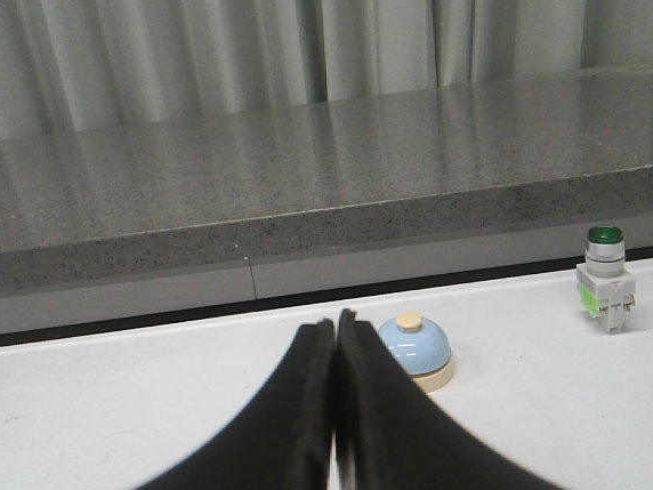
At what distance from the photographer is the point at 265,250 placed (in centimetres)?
52.0

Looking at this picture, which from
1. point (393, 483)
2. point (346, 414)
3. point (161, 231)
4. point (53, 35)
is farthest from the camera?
point (53, 35)

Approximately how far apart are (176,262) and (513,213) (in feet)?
1.03

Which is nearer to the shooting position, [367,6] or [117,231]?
[117,231]

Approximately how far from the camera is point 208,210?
54.5 centimetres

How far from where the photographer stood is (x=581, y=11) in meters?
1.07

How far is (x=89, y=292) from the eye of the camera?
1.746 ft

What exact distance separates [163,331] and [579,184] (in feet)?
1.34

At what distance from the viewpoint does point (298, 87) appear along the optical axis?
1.08m

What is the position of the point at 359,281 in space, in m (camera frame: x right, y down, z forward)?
(0.032, 0.036, 0.552)

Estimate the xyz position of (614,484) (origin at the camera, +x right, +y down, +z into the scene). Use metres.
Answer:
(0.161, 0.134, 0.317)

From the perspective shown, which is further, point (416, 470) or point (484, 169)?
point (484, 169)

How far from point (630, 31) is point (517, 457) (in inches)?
42.69

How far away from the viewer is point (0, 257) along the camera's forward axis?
50.8cm

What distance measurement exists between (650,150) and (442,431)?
57.5cm

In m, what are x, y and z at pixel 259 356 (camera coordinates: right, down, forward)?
(-0.056, 0.094, 0.476)

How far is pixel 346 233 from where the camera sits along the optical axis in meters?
0.52

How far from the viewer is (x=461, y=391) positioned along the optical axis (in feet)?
1.33

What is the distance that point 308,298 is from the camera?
1.832ft

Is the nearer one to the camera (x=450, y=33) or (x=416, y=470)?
(x=416, y=470)

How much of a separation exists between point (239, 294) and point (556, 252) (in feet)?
1.02

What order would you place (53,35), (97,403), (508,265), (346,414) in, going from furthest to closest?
1. (53,35)
2. (508,265)
3. (97,403)
4. (346,414)

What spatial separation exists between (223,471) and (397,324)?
1.184 feet
